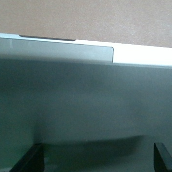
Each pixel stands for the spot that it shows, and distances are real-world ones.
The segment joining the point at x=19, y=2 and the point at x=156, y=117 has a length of 0.176m.
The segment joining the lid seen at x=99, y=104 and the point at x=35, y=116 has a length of 0.054m.
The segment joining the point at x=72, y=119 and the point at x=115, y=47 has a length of 0.088m.
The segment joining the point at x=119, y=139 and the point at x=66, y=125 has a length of 0.055m.
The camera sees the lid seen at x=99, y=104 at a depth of 0.164m.
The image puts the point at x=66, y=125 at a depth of 0.167m.
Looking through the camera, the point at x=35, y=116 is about 0.159m away.
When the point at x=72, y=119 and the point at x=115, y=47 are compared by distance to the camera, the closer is the point at x=72, y=119.
